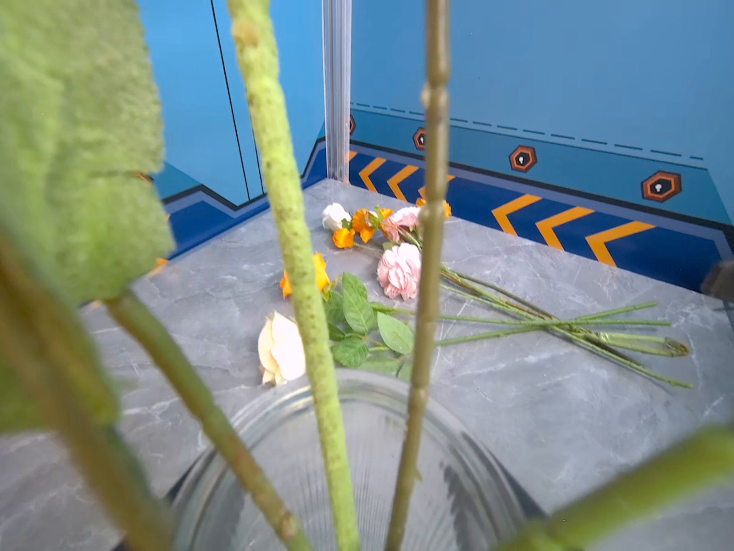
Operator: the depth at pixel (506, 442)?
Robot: 29.9 cm
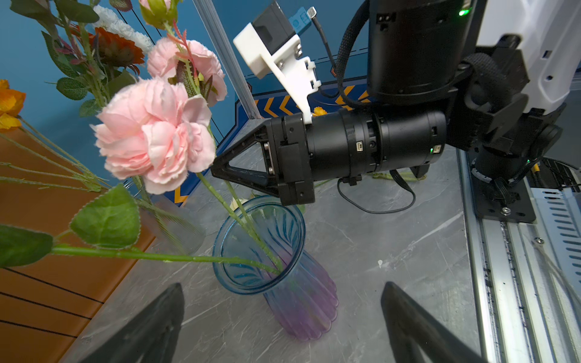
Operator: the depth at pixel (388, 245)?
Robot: 37.0 cm
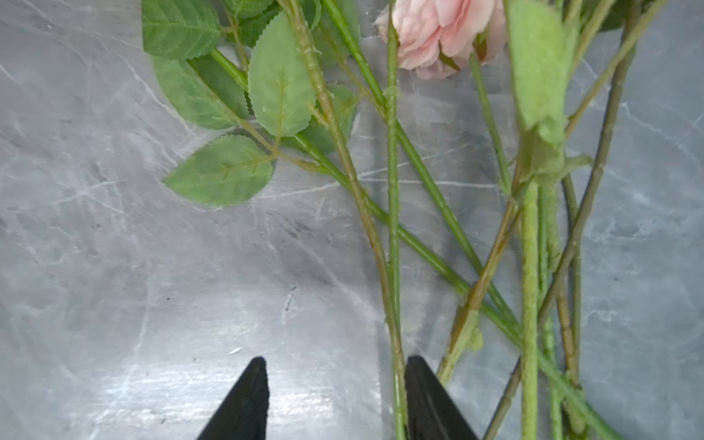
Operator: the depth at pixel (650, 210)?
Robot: 19.6 cm
